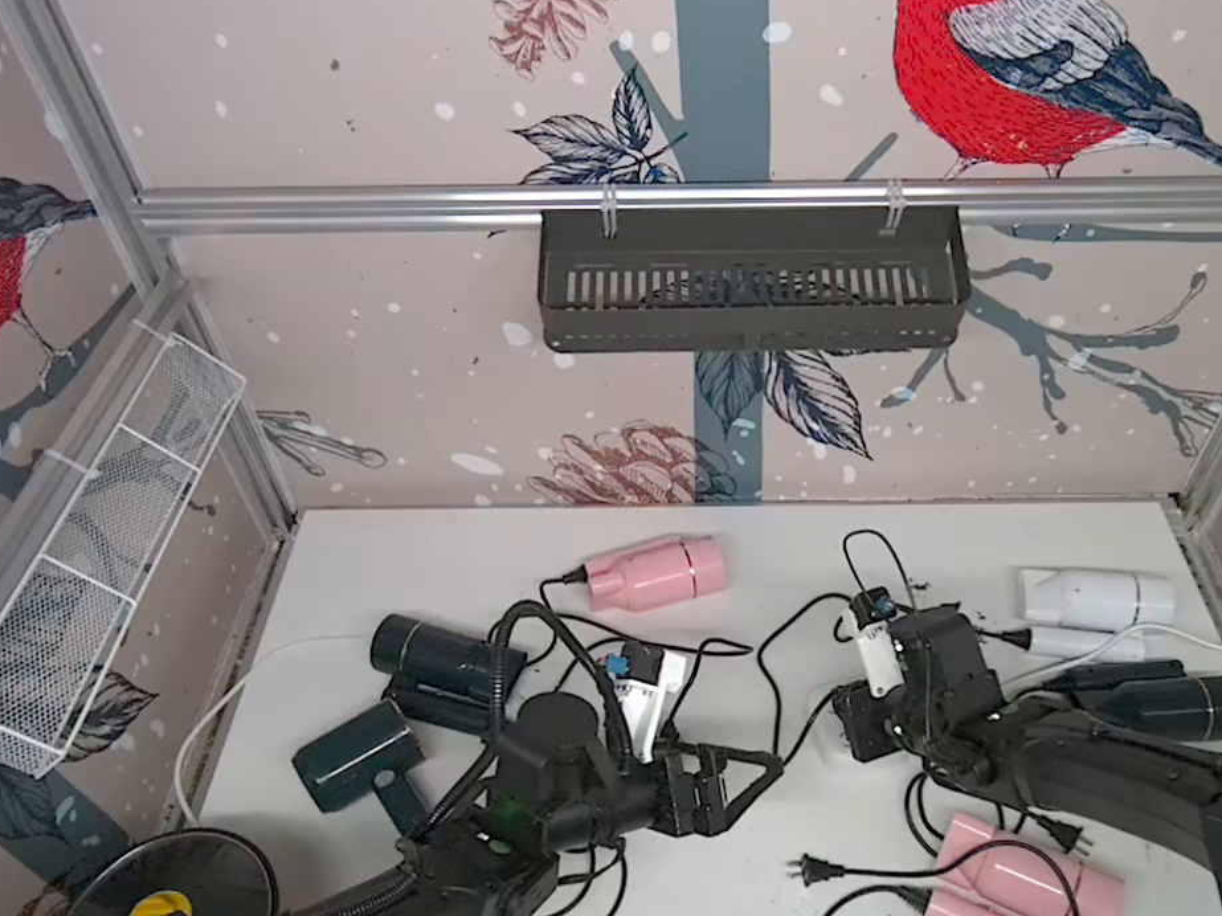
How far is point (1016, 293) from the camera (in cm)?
104.3
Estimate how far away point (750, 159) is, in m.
0.947
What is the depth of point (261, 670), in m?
1.076
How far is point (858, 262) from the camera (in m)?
0.958
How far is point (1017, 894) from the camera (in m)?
0.860
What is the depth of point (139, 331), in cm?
90.6
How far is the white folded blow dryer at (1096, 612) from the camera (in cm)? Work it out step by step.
Endpoints: (1017, 612), (1175, 612)
Physical size: about 17.0 cm
Size in pixels = 1175 - 1017 = 158 px
Focal length: about 960 px
Depth = focal length * physical size / size in pixels = 960 * 17.0 / 158 = 103.3 cm
